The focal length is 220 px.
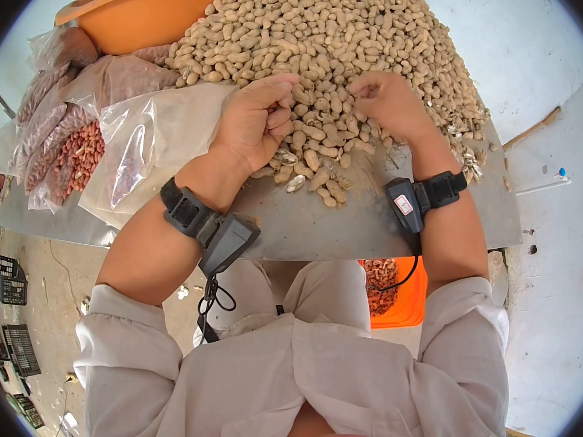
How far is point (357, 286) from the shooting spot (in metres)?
0.523

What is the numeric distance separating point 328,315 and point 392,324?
63.9 cm

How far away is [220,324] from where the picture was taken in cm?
43.7

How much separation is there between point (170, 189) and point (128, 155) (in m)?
0.104

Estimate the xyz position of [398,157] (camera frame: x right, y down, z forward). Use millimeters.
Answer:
(165, -94, 307)

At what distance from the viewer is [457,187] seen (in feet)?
0.661

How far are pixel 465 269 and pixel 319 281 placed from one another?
0.386m

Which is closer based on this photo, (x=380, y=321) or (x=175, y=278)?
(x=175, y=278)

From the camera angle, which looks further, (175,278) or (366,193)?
(366,193)

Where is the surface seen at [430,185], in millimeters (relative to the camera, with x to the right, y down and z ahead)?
(160, -38, 220)

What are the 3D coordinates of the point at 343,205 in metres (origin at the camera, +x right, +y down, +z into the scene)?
(0.065, -0.016, 0.274)

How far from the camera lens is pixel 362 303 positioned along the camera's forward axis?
1.685 ft

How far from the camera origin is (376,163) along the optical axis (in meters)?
0.298

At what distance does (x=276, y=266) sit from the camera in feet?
3.345

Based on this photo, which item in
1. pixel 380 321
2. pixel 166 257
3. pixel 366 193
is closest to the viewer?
pixel 166 257

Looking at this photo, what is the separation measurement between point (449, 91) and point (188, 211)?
52.1 centimetres

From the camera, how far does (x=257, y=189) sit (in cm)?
27.4

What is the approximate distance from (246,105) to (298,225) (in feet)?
0.486

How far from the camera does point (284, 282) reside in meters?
0.959

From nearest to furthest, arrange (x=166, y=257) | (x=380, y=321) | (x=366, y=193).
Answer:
1. (x=166, y=257)
2. (x=366, y=193)
3. (x=380, y=321)

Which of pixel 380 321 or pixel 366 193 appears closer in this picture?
pixel 366 193

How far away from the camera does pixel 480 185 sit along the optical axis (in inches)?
12.17

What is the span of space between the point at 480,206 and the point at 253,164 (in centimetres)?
39.0
